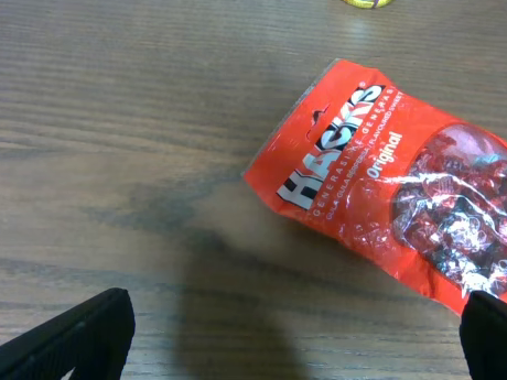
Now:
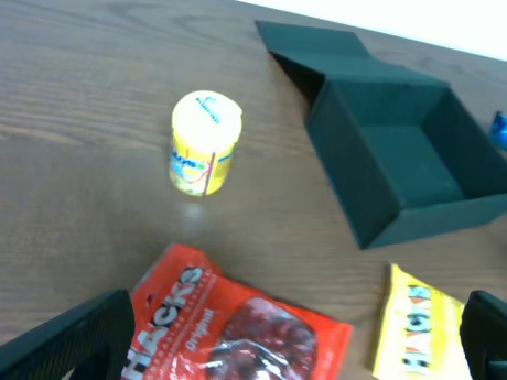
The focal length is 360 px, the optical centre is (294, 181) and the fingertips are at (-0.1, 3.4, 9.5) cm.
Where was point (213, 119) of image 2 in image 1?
out of view
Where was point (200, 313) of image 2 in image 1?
[383, 136]
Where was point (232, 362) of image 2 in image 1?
[424, 203]
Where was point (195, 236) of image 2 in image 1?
[364, 56]
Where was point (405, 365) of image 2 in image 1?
out of view
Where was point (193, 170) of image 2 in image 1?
out of view
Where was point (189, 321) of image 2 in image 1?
[368, 144]
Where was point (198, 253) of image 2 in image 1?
[373, 71]
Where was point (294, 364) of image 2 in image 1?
out of view
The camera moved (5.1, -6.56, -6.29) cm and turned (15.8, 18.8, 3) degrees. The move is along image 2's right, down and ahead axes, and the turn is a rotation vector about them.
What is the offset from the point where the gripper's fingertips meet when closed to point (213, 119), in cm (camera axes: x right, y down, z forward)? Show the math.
Match in image 1: out of view, so can't triangulate
Depth by eye ≈ 29.1 cm
Right of the camera = (x - centre x) · depth / focal length = (213 - 294) · 29.1 / 360 = -6.5 cm
Down from the camera = (y - centre y) · depth / focal length = (119 - 181) · 29.1 / 360 = -5.0 cm
Offset = (right, down, depth) - fingertips = (-6.5, -5.0, 29.1) - (-0.1, 3.4, 9.5) = (-6.4, -8.4, 19.6) cm
Would closing now pinch that exact spot? no
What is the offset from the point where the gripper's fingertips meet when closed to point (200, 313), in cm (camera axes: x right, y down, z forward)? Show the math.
Match in image 1: (383, 136)
Lens distortion: small
With the camera's turn undone = (383, 136) rotated by (-15.8, -18.8, -3) degrees = (263, 235)
Disparity in y = 235 - 313 = -78 px
Pixels from centre = 235 - 181 = 54 px
Depth = (focal length · move down - pixels from centre · move ahead) / disparity = (360 · (-6.56) - 54 · (-6.29)) / (-78) = (-2361.6 - (-339.66)) / (-78) = -2021.94 / (-78) = 25.9 cm
Right of the camera = (x - centre x) · depth / focal length = (200 - 294) · 25.9 / 360 = -6.8 cm
Down from the camera = (y - centre y) · depth / focal length = (313 - 181) · 25.9 / 360 = 9.5 cm
Offset = (right, down, depth) - fingertips = (-6.8, 9.5, 25.9) - (-0.1, 3.4, 9.5) = (-6.7, 6.1, 16.4) cm
Would closing now pinch that exact spot? no
